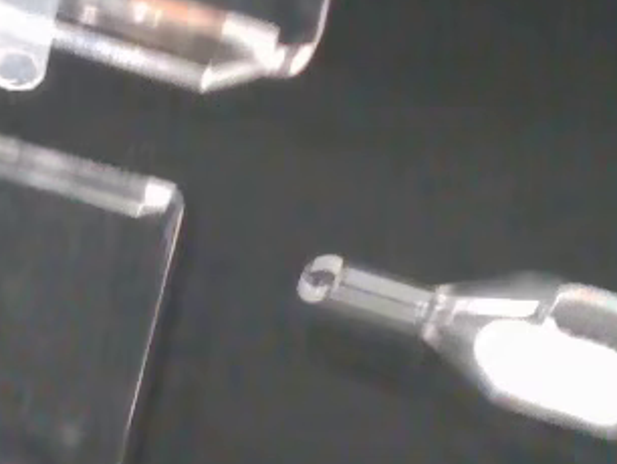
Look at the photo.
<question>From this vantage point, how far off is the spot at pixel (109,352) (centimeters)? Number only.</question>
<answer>32</answer>
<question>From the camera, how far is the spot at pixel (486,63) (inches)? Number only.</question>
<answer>16</answer>
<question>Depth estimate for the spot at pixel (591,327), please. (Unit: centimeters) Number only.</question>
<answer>36</answer>
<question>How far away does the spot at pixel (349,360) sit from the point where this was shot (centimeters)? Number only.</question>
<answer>34</answer>
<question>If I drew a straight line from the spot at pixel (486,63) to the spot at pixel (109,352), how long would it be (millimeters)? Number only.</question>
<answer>161</answer>
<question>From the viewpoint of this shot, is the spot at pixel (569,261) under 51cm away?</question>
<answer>Yes.</answer>
